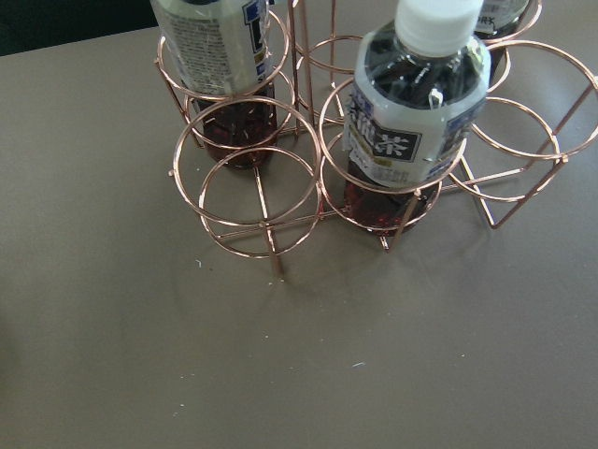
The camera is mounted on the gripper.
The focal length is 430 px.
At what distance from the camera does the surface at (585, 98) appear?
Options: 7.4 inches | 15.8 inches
15.8 inches
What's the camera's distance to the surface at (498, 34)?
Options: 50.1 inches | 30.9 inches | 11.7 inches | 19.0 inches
11.7 inches
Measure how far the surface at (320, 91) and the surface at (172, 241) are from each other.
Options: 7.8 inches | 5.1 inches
7.8 inches
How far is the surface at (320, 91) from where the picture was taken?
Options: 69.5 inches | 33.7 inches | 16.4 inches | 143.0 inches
16.4 inches
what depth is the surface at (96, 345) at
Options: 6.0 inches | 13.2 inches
13.2 inches
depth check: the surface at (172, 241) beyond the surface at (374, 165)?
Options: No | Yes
Yes
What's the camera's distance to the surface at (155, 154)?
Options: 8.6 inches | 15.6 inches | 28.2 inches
15.6 inches
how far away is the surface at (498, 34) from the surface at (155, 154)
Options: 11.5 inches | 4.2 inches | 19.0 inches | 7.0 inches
11.5 inches
